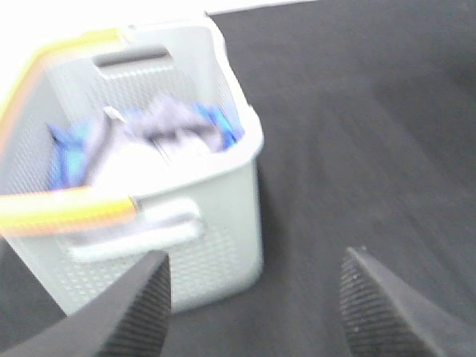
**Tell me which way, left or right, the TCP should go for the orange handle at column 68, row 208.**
The orange handle at column 68, row 208? left.

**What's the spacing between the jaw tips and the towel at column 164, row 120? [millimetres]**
Looks like 436 mm.

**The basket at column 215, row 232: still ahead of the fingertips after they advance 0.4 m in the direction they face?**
No.

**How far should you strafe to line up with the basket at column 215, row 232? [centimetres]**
3.3 cm to the left or so.

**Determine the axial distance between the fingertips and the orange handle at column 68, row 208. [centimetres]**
Around 17.3 cm forward.

